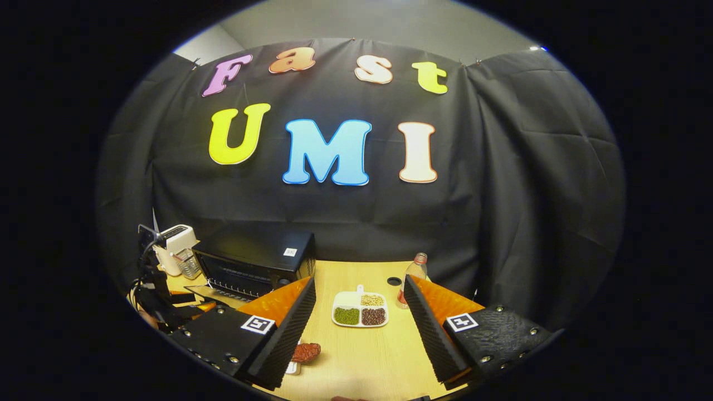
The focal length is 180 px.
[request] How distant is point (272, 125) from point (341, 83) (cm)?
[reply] 35
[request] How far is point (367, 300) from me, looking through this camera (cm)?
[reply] 45
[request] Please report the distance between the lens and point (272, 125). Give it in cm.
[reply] 59
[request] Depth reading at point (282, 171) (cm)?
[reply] 64
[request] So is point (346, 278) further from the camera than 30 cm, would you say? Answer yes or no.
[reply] Yes.
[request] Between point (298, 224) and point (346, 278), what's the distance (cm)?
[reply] 30
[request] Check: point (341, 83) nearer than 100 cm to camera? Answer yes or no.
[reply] Yes.
